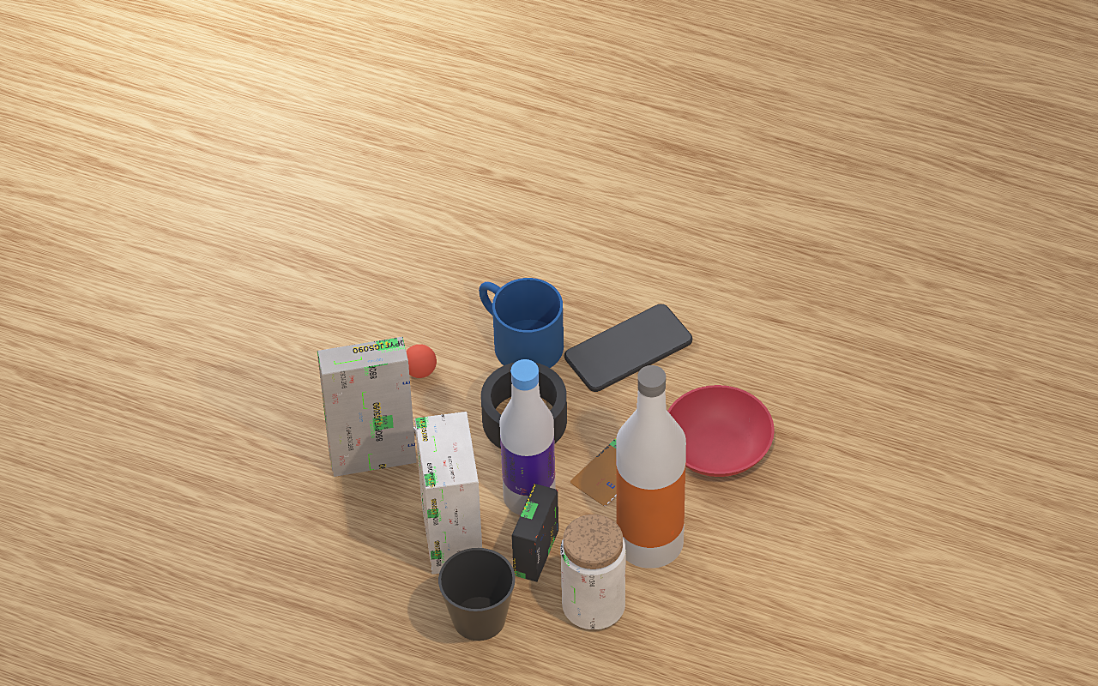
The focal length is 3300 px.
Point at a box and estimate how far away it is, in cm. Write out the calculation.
Pixel: (535, 532)
Endpoints: (517, 575), (553, 489)
Apparent size = √((553 − 517)² + (575 − 489)²) = 93 px
True size ≈ 10.6 cm
Distance = focal length × true size / apparent size = 3300 × 10.6 / 93 = 376.1 cm
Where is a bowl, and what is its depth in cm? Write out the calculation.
Pixel: (723, 430)
Endpoints: (710, 385), (738, 472)
Apparent size = √((738 − 710)² + (472 − 385)²) = 91 px
True size ≈ 11.1 cm
Distance = focal length × true size / apparent size = 3300 × 11.1 / 91 = 402.5 cm
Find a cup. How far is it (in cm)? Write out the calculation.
Pixel: (477, 592)
Endpoints: (462, 635), (484, 548)
Apparent size = √((484 − 462)² + (635 − 548)²) = 90 px
True size ≈ 9.9 cm
Distance = focal length × true size / apparent size = 3300 × 9.9 / 90 = 363.0 cm
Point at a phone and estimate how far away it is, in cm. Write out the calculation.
Pixel: (628, 347)
Endpoints: (576, 374), (679, 321)
Apparent size = √((679 − 576)² + (374 − 321)²) = 116 px
True size ≈ 14.3 cm
Distance = focal length × true size / apparent size = 3300 × 14.3 / 116 = 406.8 cm
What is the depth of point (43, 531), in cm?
374.9
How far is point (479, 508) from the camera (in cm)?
361.8
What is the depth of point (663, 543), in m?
3.669
